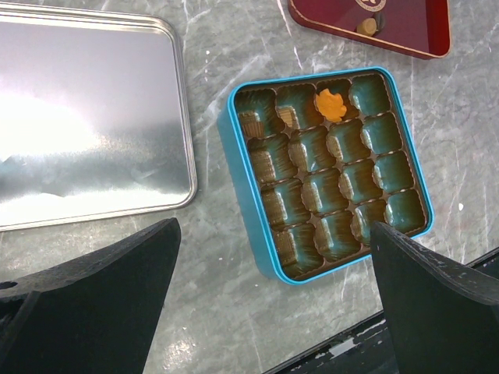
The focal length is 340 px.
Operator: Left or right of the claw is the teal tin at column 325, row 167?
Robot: right
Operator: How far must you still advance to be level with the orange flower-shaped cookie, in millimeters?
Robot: approx. 209 mm
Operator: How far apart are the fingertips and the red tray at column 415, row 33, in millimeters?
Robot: approx. 427 mm
